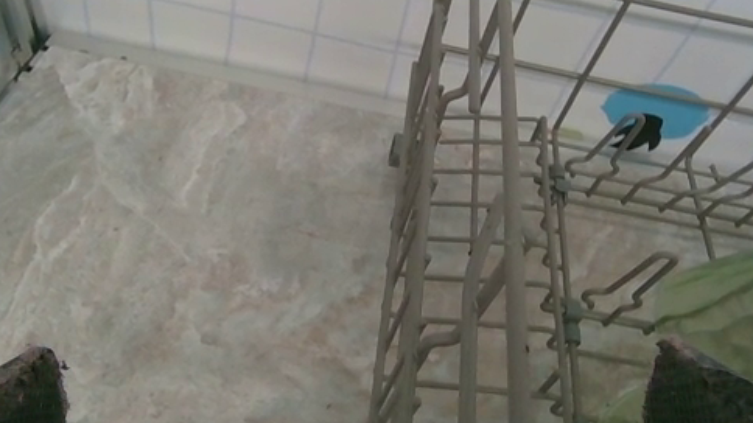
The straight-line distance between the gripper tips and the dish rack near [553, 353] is 13.1 inches.
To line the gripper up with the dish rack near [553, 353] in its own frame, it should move 5.1 inches to the right and 8.3 inches down.
